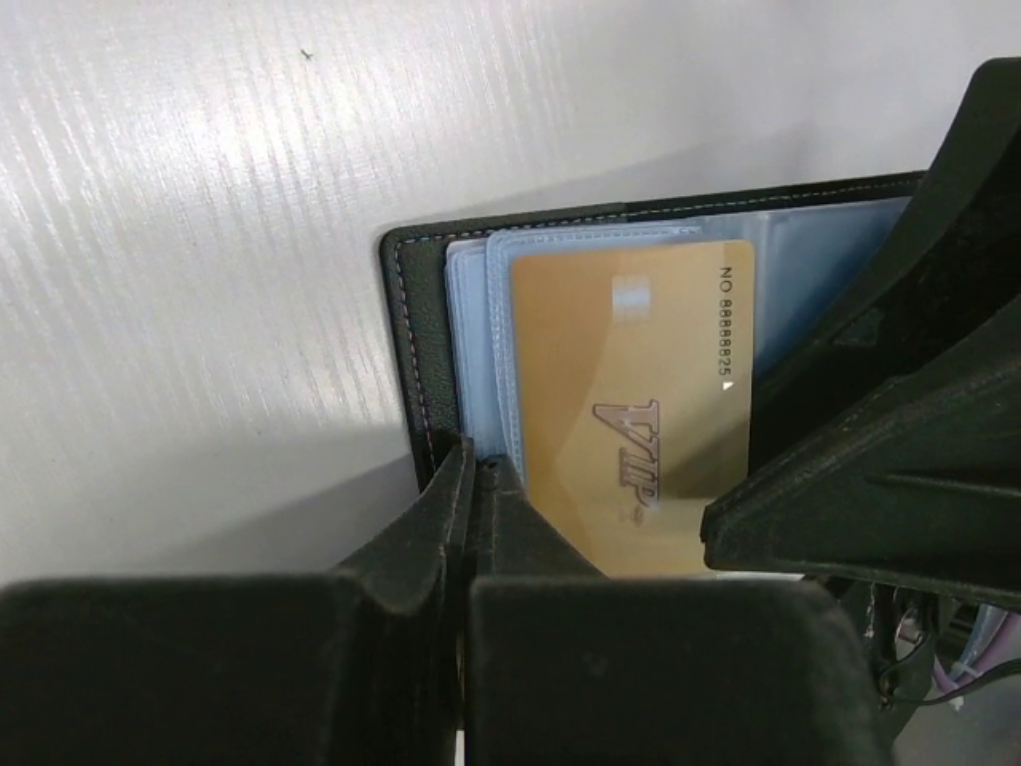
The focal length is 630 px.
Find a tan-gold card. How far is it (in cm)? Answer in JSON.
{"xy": [635, 343], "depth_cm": 13.8}
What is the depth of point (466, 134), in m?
0.141
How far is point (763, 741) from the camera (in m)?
0.029
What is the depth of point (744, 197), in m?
0.152
